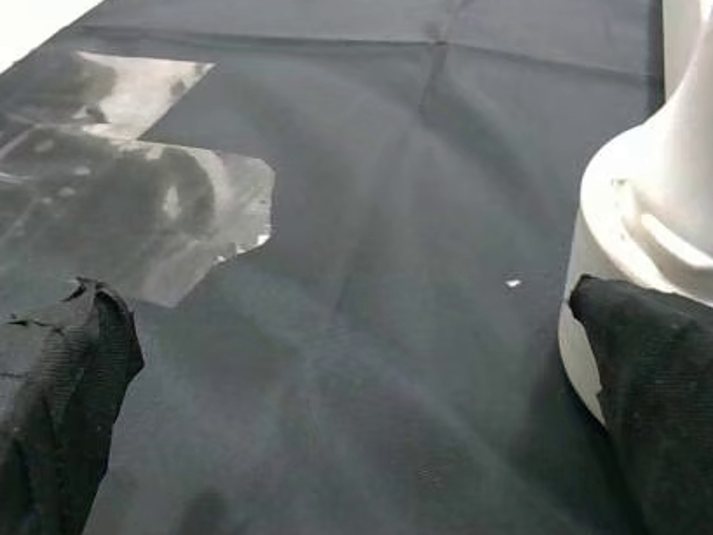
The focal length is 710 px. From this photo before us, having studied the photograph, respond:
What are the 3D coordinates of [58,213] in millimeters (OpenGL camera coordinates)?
(-92, 16, -216)

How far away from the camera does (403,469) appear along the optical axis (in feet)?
0.472

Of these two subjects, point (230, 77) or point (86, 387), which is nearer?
point (86, 387)

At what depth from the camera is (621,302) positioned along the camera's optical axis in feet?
0.317

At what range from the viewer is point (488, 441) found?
148 millimetres

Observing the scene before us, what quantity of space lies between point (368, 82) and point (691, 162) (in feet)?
0.535

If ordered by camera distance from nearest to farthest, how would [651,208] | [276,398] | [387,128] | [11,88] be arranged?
1. [651,208]
2. [276,398]
3. [387,128]
4. [11,88]

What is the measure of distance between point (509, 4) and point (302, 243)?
0.164 metres

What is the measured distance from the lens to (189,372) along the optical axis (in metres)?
0.167

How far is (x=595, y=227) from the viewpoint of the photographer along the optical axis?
122 millimetres

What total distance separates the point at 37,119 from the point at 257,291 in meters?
0.133

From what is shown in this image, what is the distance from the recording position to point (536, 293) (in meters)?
0.179

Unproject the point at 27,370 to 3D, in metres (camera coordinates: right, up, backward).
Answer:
(-0.034, -0.011, -0.073)

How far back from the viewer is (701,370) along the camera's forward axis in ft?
0.259

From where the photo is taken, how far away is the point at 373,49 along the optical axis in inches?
10.95

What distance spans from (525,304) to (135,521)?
3.93 inches

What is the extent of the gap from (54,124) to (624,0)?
228mm

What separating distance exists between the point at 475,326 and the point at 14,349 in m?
0.115

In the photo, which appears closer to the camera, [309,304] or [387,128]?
[309,304]

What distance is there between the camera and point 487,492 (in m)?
0.139

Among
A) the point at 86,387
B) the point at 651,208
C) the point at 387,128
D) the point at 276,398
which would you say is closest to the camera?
the point at 86,387

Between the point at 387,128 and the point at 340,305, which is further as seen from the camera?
the point at 387,128

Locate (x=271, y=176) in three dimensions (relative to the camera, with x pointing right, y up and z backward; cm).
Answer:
(-2.6, 2.8, -22.1)
